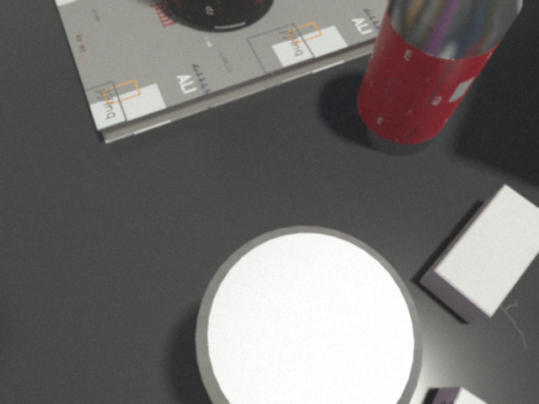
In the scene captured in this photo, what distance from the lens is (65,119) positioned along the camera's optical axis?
0.29m

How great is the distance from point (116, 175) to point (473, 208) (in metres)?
0.23

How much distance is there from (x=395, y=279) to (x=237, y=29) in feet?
0.79

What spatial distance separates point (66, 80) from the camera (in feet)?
1.01

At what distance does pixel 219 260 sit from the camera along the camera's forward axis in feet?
0.84

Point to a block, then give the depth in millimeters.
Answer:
(487, 256), 231 millimeters

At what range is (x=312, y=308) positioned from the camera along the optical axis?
0.12m

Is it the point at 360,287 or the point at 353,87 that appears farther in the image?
the point at 353,87

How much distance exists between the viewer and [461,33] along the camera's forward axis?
190mm

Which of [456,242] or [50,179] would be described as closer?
[456,242]

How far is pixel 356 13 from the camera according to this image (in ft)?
1.04

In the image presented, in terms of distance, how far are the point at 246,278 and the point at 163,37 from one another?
23.6 cm

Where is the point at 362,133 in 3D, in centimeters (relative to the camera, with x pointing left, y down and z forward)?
(-6.2, -4.6, 28.7)

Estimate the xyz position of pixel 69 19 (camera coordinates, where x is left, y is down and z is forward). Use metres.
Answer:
(0.145, -0.132, 0.310)

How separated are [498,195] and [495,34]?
94mm

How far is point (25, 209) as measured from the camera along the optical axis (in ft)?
0.88

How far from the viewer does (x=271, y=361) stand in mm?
118

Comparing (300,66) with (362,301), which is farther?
(300,66)
